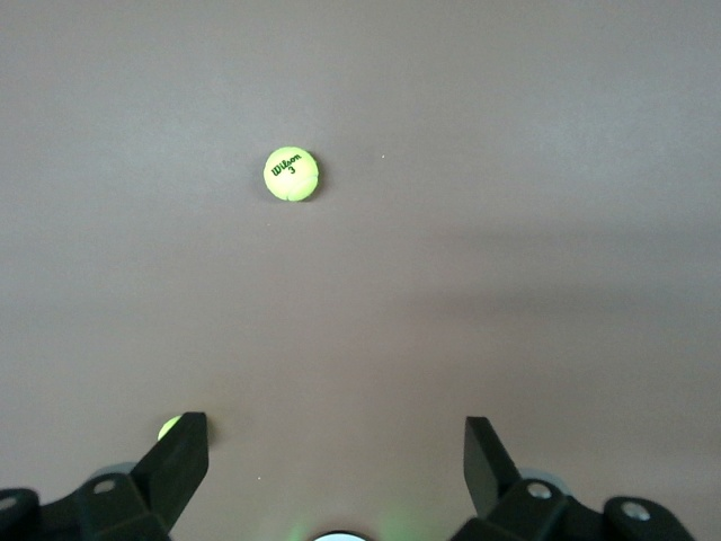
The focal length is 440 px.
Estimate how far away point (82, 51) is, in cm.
56.7
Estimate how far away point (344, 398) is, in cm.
66.1
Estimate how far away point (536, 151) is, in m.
0.587
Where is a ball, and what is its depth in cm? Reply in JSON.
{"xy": [291, 168], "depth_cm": 53.5}
